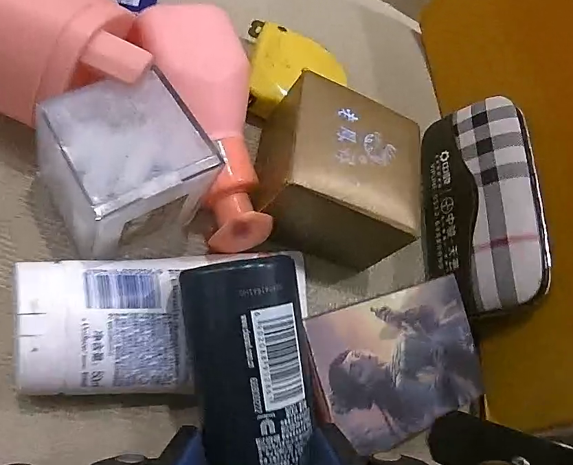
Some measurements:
Question: How far is point column 529, row 402 to point column 517, row 224? (Unit: inches)
Answer: 3.1 inches

Question: How far is point column 514, row 248 to point column 64, row 150? (Unit: inches)
Answer: 7.1 inches

Question: How far is point column 355, row 287 to point column 521, row 143? (Unit: inches)
Answer: 4.2 inches

Question: Distance of point column 514, row 248 from the lens? (Unit: inches)
Answer: 8.1 inches

Question: I want to know how far point column 529, row 402 is from the camera. (Unit: inches)
Answer: 7.7 inches

Question: What is the depth value of point column 58, row 359? (Unit: inches)
Answer: 5.4 inches

Question: At what distance from the camera does point column 355, row 287 appear? (Unit: inches)
Answer: 8.5 inches

